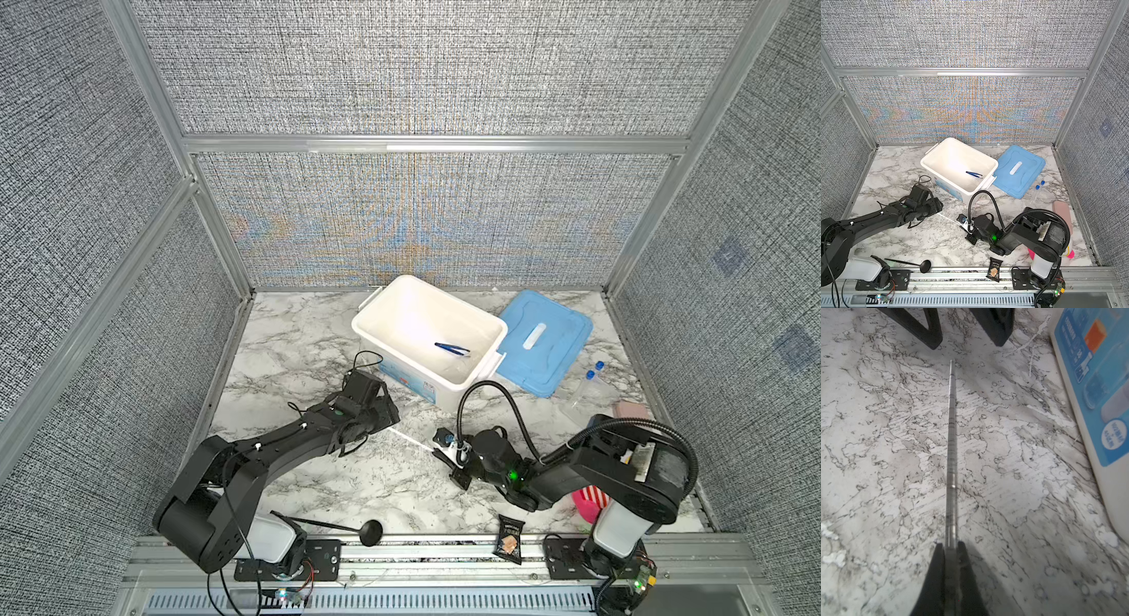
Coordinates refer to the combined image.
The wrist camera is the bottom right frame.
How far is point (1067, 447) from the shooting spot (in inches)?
6.38

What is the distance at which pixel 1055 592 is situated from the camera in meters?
0.107

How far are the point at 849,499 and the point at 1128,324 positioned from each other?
0.680ft

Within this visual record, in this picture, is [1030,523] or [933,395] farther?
[933,395]

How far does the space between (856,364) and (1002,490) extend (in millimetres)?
180

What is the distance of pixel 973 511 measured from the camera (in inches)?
4.55

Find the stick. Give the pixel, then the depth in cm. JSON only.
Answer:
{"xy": [952, 441], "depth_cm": 13.7}

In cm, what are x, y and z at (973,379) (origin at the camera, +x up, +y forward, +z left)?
(8.0, 17.9, 0.3)

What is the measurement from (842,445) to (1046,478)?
15.5 centimetres

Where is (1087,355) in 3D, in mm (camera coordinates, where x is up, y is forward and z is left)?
(85, 162, -93)

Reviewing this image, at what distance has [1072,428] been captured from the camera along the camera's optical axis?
175 millimetres

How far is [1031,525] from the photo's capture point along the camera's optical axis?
0.398 ft

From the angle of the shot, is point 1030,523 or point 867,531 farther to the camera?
point 1030,523

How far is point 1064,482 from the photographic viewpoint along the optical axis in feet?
0.471

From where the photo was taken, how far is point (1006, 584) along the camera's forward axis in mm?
102

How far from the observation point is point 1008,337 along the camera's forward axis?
0.387 feet

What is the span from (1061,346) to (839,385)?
235 mm

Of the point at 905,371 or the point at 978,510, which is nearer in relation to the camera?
the point at 978,510
